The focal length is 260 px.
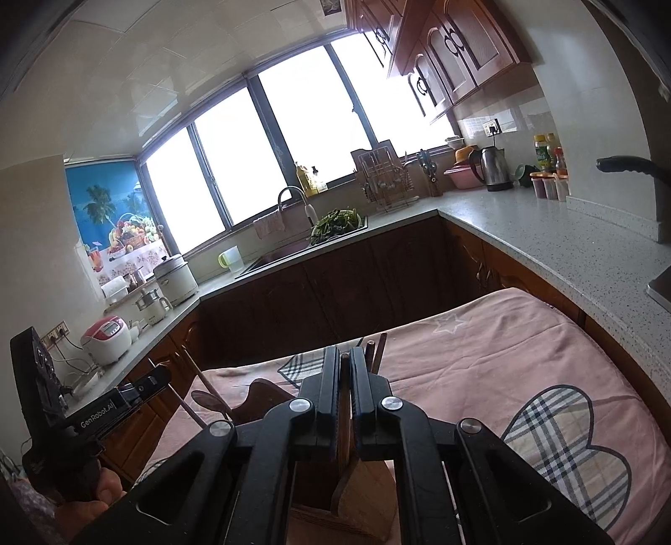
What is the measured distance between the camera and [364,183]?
4.700 feet

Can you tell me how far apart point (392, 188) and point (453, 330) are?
1.212 m

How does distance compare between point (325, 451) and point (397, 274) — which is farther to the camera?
point (397, 274)

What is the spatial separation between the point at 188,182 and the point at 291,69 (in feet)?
4.289

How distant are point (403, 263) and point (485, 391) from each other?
98.6cm

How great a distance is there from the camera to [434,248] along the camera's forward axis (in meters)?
1.171

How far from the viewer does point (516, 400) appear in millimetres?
238

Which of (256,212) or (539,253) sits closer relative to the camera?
(539,253)

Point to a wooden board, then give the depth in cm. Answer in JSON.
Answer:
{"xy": [260, 396], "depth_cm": 18.2}

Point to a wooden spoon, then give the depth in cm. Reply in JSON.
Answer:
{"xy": [210, 398], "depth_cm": 20.3}

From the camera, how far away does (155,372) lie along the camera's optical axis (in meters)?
0.176

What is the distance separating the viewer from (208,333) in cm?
140.4

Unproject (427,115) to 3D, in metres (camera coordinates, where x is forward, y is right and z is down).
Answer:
(1.323, 0.552, -1.106)

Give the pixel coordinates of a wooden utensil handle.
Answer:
(345, 392)

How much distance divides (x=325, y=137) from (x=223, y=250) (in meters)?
1.171

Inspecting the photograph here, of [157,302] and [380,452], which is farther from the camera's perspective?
[157,302]

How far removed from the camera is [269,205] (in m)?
1.918

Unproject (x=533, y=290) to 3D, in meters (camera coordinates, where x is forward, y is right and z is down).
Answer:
(0.445, 0.414, 0.006)

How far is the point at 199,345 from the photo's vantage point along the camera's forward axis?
4.251ft

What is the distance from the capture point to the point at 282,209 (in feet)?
5.602
